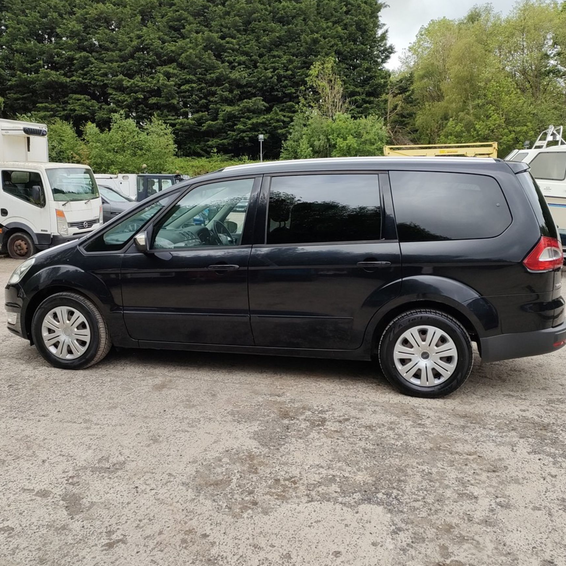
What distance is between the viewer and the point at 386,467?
3172 millimetres

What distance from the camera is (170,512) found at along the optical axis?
9.05ft

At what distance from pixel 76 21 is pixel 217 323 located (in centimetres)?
4997

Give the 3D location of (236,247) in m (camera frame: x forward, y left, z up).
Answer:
(4.52, 0.39, 0.30)

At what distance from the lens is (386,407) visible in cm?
403

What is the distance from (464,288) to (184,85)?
45894 millimetres

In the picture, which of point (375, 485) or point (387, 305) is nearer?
point (375, 485)

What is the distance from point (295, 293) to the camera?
4351mm

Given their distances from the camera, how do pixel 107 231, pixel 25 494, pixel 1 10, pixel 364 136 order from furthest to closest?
pixel 1 10 > pixel 364 136 > pixel 107 231 > pixel 25 494

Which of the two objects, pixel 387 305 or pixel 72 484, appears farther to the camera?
pixel 387 305

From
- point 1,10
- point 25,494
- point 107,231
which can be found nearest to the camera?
point 25,494

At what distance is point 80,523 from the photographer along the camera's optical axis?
8.79ft

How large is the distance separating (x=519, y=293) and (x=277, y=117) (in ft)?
143

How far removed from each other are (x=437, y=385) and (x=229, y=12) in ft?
168

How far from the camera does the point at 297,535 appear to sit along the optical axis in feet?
8.42

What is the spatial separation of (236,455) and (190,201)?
2.30 meters

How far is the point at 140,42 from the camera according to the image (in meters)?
46.4

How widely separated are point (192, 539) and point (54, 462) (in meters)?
1.19

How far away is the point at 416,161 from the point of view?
432cm

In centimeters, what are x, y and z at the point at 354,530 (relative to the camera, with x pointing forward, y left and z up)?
(259, -34, -118)

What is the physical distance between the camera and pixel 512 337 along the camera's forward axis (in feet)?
13.3

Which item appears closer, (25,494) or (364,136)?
(25,494)

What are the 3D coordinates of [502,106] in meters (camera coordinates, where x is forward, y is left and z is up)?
(31.78, -12.87, 10.32)
